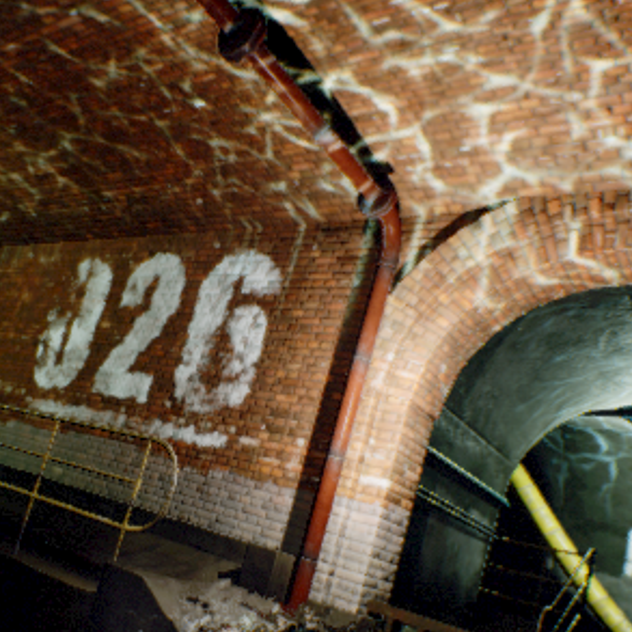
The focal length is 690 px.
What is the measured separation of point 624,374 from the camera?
36.1ft

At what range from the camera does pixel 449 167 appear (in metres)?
7.08

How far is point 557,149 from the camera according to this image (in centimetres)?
655

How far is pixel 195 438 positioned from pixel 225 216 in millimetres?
2873

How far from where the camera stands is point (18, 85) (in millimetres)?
7481

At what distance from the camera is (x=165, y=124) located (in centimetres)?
769

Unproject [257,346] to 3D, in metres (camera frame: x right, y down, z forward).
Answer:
(-0.73, 0.38, 8.12)

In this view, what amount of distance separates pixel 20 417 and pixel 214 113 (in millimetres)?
5582

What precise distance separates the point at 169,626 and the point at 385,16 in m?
4.75

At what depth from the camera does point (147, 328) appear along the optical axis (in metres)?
9.18

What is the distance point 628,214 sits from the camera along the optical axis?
6651 millimetres

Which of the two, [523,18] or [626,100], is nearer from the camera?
[523,18]

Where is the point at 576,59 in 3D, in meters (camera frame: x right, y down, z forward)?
(1.80, -1.81, 5.76)

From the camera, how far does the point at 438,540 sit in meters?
9.63

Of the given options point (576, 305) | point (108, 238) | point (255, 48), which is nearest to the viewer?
point (255, 48)

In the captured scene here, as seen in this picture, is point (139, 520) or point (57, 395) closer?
point (139, 520)

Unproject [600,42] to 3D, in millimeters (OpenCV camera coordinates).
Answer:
(1890, -1858, 5585)

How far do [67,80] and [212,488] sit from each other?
468cm

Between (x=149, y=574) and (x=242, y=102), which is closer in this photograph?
(x=149, y=574)

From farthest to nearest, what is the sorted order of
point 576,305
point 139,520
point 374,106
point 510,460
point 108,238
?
point 510,460 > point 108,238 > point 576,305 > point 139,520 > point 374,106

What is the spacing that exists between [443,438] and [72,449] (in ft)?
16.3

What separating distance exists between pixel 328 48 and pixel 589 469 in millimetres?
11664

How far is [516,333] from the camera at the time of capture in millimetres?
9218
